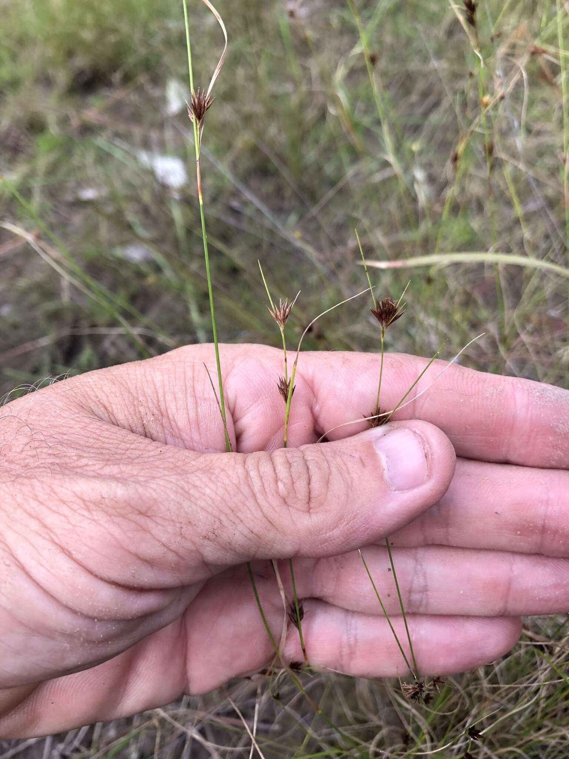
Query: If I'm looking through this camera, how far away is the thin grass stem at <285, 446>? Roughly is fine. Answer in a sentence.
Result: The distance between the camera and the thin grass stem at <285, 446> comes out to 15 centimetres.
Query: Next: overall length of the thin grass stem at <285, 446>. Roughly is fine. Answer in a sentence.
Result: In real life, the thin grass stem at <285, 446> is about 8 centimetres long.
